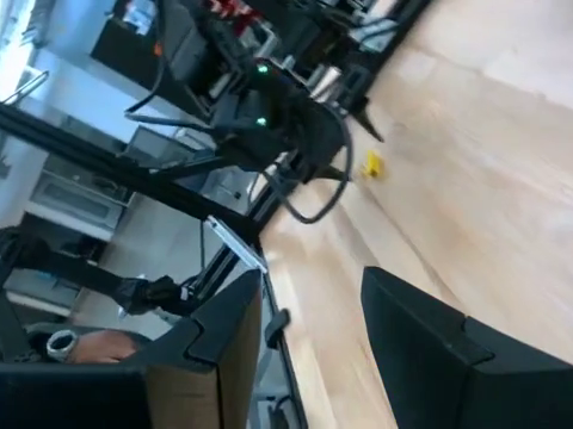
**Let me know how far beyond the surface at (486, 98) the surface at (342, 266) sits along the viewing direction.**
85 millimetres.

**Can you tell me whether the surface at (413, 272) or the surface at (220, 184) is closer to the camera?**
The surface at (413, 272) is nearer the lens.

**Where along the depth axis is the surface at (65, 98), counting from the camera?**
I'd say 4646 millimetres.

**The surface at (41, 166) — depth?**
Its depth is about 4757 millimetres.

